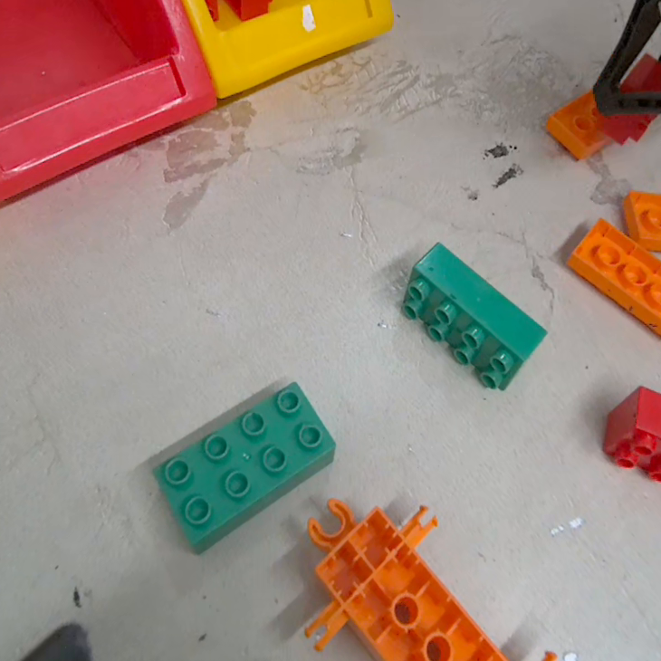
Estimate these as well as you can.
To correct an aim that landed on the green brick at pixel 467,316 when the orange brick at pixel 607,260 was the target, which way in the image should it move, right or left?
Right.
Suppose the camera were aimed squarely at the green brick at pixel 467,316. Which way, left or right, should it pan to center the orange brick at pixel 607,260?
Right.
